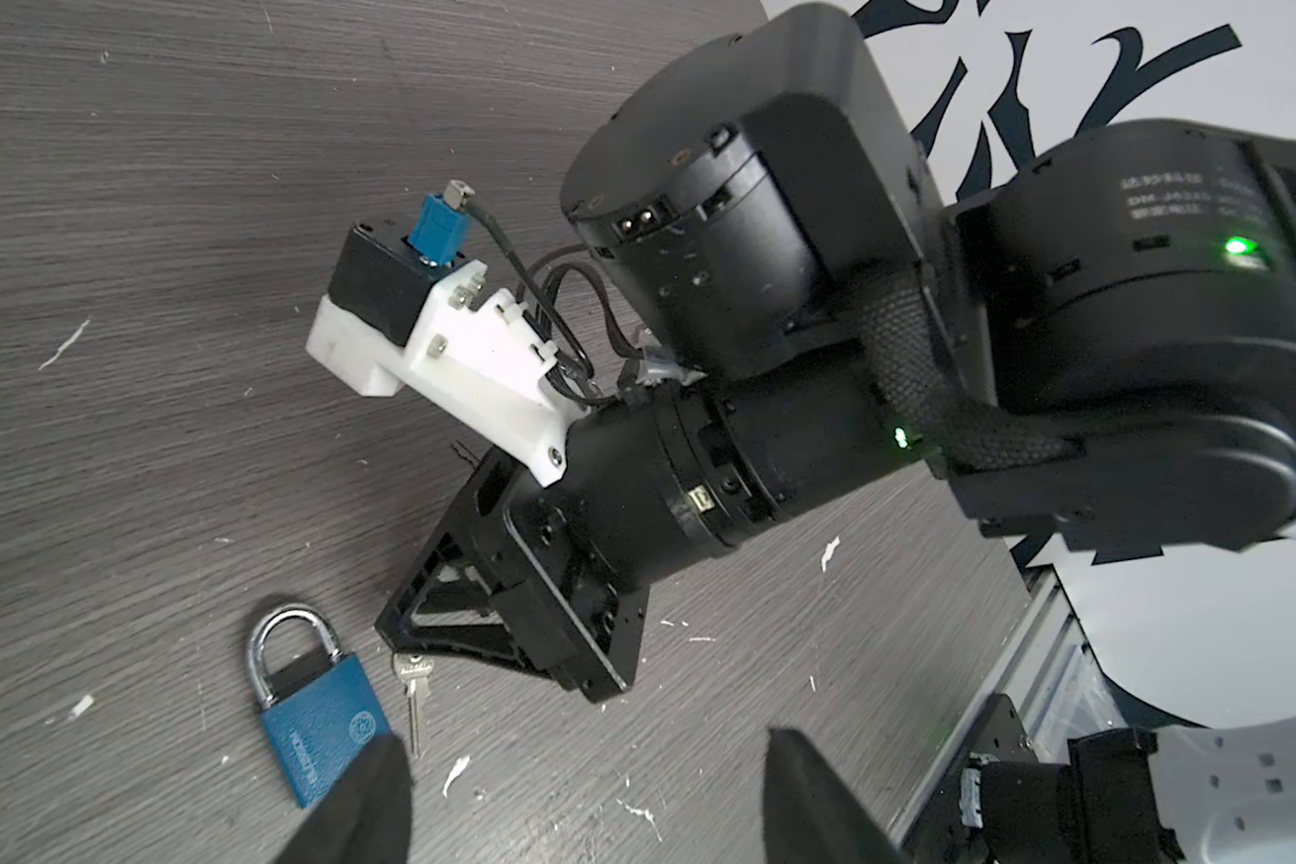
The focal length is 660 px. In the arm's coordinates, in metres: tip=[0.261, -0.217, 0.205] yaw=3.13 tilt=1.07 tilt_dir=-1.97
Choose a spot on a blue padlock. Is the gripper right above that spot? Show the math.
Blue padlock: pixel (329, 716)
Where the gripper would land: (258, 775)
Offset right in the image ≈ 0.018 m
Offset up in the image ≈ 0.017 m
Image right, in the arm's axes = (cos(yaw), sin(yaw)) = (cos(3.13), sin(3.13)) = (-1.000, 0.012)
Image up, in the arm's axes = (-sin(yaw), cos(yaw)) = (-0.012, -1.000)
Move = offset right * image right + offset up * image up = 0.018 * (-1.000, 0.012) + 0.017 * (-0.012, -1.000) = (-0.018, -0.017) m
New position = tip + move = (0.261, -0.217) + (-0.018, -0.017) = (0.243, -0.234) m
Length of the move = sqrt((-0.018)^2 + (-0.017)^2) = 0.025 m
Lined up (within 0.02 m)? 0.025 >= 0.02, so no
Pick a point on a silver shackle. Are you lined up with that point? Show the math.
Silver shackle: pixel (303, 613)
Where the gripper would land: (258, 775)
Offset right in the image ≈ 0.005 m
Offset up in the image ≈ 0.052 m
Image right, in the arm's axes = (cos(yaw), sin(yaw)) = (cos(3.13), sin(3.13)) = (-1.000, 0.012)
Image up, in the arm's axes = (-sin(yaw), cos(yaw)) = (-0.012, -1.000)
Move = offset right * image right + offset up * image up = 0.005 * (-1.000, 0.012) + 0.052 * (-0.012, -1.000) = (-0.006, -0.052) m
New position = tip + move = (0.261, -0.217) + (-0.006, -0.052) = (0.255, -0.269) m
Length of the move = sqrt((-0.006)^2 + (-0.052)^2) = 0.052 m
Lined up (within 0.02 m)? 0.052 >= 0.02, so no
